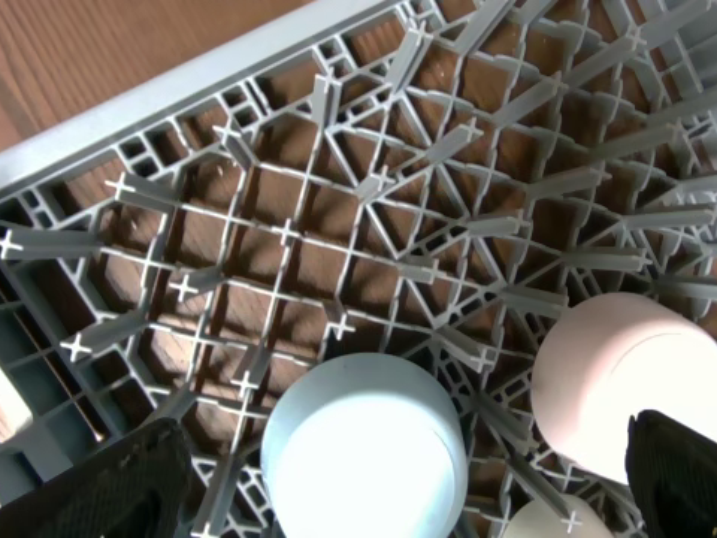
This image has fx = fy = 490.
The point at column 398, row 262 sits 32.1 cm from the camera.
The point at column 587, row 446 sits 27.1 cm from the camera.
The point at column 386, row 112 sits 32.5 cm from the camera.
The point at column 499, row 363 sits 34.7 cm from the camera.
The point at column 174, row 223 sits 32.4 cm from the camera.
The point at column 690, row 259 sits 35.5 cm from the camera.
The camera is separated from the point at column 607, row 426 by 26.5 cm.
